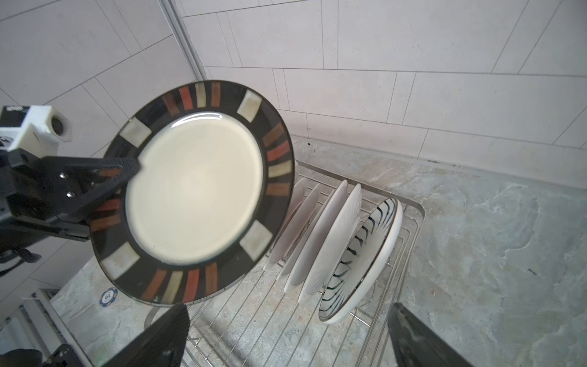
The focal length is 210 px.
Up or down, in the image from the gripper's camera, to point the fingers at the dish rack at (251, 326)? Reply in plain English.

Pointing the TCP at the dish rack means moving it in the image down.

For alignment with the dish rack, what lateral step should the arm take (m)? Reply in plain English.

Lining my fingers up with the dish rack takes a sideways move of 0.064 m left.

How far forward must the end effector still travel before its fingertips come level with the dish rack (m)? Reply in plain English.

Counting only the direction the gripper points, the dish rack is ahead of the jaw tips by 0.183 m.

